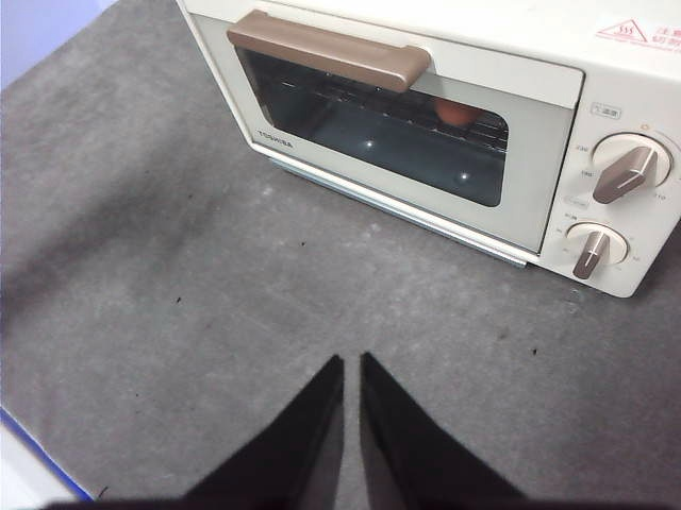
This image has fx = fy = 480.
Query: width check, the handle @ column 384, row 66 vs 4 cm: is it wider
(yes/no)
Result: No
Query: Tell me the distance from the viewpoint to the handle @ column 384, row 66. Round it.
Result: Approx. 0.26 m
